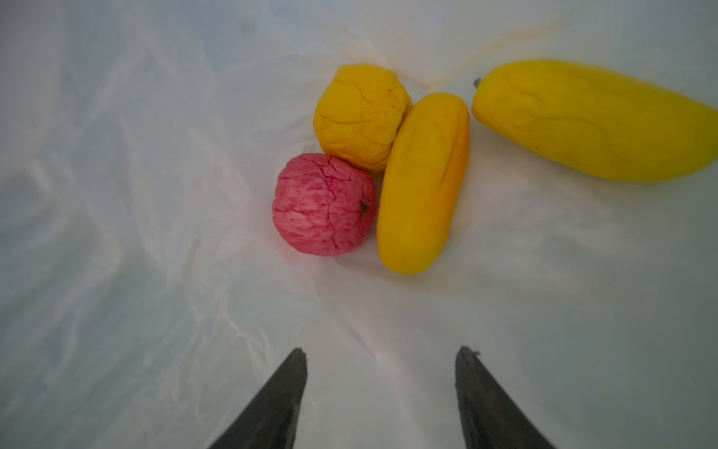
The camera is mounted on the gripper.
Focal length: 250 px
Q1. On the horizontal interval spanning the centers of the long yellow fruit located at x=619, y=128 and the round yellow fruit located at x=365, y=101, which end, right or left, is the round yellow fruit located at x=365, y=101 at?
A1. Left.

Q2. Which way, left or right in the image, would the long yellow fruit located at x=619, y=128 be shoved if the round yellow fruit located at x=365, y=101 were pushed straight into it?
A2. Right.

